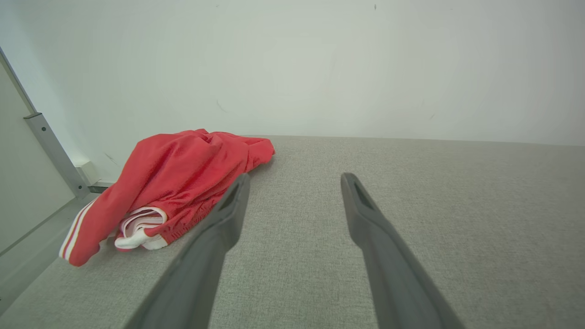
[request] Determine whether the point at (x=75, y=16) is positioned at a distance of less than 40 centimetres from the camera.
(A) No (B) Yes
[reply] (A) No
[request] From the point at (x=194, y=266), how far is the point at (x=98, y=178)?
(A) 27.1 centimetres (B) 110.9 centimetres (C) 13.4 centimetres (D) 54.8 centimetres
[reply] (B) 110.9 centimetres
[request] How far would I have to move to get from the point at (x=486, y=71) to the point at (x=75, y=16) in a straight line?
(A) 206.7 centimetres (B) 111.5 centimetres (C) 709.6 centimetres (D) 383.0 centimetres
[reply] (B) 111.5 centimetres
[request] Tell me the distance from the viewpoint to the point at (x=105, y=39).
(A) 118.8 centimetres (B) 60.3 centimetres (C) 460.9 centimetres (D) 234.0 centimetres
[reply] (B) 60.3 centimetres
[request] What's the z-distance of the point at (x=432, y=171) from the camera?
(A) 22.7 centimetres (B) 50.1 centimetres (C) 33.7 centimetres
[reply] (C) 33.7 centimetres
